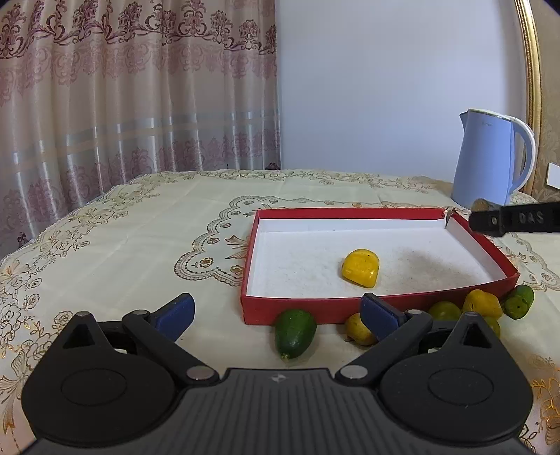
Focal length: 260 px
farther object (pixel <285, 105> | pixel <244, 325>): Pixel <285, 105>.
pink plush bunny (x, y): Not found.
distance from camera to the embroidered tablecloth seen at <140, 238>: 36.7 cm.
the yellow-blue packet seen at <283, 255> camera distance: Yellow-blue packet not found.
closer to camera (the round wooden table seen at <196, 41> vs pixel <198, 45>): Round wooden table not visible.
